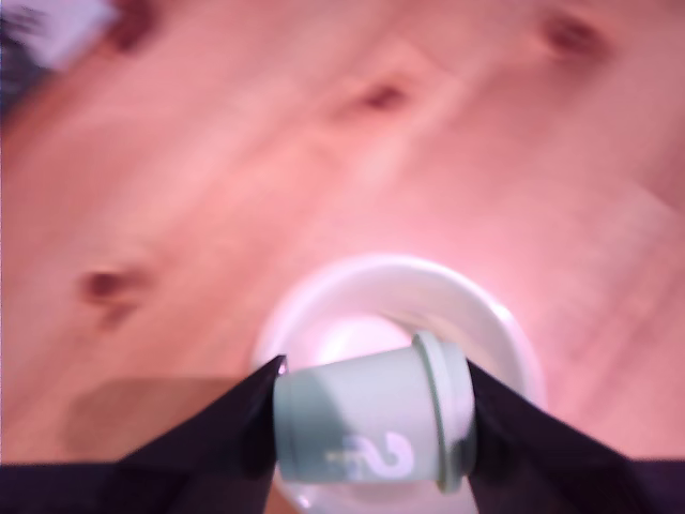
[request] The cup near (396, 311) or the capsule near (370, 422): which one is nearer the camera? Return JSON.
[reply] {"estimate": "capsule"}
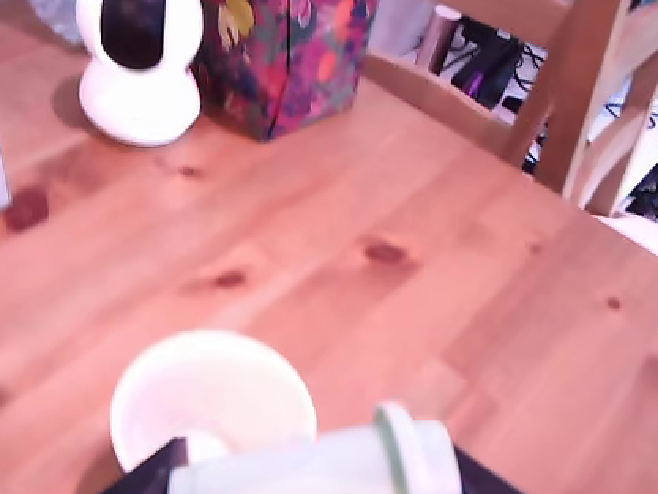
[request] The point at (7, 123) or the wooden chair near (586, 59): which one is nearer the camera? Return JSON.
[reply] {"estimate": "point at (7, 123)"}
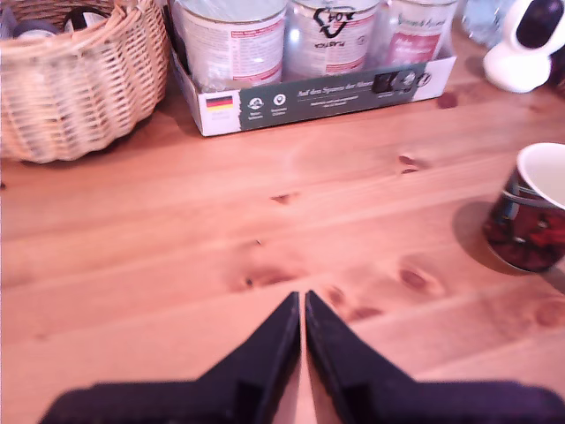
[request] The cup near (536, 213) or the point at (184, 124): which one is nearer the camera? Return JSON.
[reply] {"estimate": "cup near (536, 213)"}
